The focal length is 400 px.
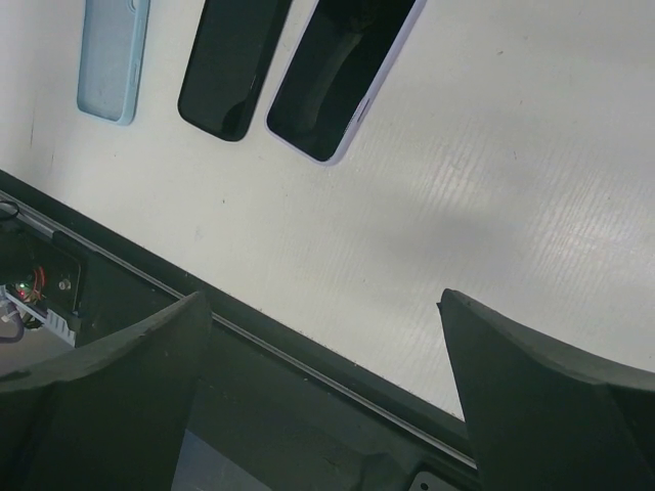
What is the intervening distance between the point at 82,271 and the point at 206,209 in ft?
0.633

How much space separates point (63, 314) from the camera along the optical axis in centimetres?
47.6

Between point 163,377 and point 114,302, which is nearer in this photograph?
point 163,377

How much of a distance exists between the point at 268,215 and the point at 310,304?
8.7cm

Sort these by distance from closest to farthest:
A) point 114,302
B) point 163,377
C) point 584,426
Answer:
point 584,426
point 163,377
point 114,302

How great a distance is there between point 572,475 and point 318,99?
0.289 m

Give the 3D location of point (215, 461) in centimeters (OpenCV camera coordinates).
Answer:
(-11.9, 22.2, 41.7)

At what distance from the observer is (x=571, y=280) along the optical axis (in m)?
0.267

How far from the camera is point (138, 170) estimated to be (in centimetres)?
40.7

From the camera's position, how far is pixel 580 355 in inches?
3.38

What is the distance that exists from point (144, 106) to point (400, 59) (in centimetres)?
25.5

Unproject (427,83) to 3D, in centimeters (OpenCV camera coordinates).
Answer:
(7.1, -12.0, 28.5)

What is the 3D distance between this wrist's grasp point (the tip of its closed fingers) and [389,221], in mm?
174

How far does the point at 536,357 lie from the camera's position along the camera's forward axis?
0.084 m

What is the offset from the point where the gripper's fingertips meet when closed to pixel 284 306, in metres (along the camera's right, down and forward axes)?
(-0.039, 0.033, 0.212)

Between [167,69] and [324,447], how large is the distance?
381 millimetres

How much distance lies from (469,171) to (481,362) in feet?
0.663

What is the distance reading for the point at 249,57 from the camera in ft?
1.082

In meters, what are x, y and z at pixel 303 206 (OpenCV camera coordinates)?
(-0.021, -0.038, 0.339)

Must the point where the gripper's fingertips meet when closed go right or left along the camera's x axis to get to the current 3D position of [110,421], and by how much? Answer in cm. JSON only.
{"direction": "left", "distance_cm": 4.3}

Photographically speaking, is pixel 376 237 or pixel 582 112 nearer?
pixel 582 112

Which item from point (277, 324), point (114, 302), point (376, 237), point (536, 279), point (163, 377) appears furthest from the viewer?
point (114, 302)

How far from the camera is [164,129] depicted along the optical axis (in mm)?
386

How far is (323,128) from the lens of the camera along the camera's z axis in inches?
12.18

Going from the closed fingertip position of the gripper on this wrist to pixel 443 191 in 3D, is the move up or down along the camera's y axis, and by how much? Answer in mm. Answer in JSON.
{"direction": "up", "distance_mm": 61}

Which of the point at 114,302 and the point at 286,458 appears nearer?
the point at 286,458

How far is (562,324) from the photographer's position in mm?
274
